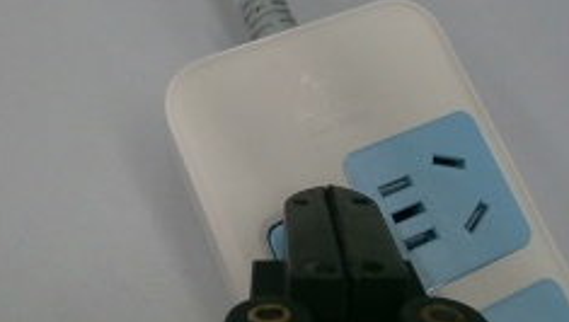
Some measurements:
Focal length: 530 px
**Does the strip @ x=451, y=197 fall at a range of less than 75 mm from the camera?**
no

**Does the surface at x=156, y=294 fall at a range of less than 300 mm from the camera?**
yes

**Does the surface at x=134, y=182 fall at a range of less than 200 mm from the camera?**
yes

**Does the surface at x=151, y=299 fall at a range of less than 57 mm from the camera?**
no

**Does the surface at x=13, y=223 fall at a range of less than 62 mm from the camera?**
no

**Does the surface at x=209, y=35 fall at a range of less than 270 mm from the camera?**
yes

